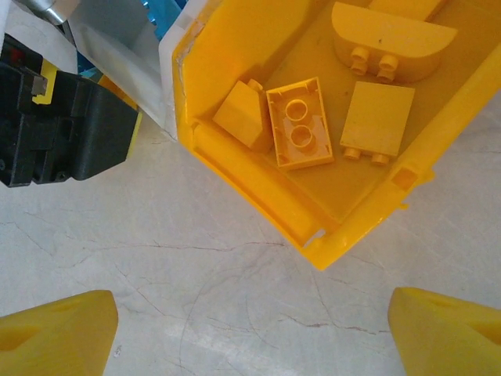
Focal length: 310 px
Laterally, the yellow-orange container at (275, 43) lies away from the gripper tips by 1.6 cm right.
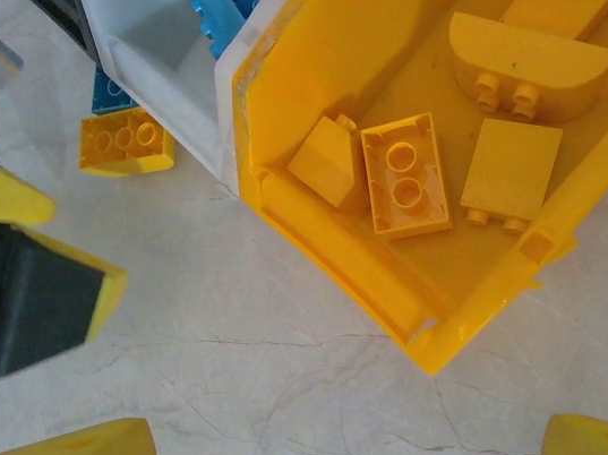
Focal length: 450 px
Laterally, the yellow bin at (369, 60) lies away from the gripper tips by 1.1 cm right.
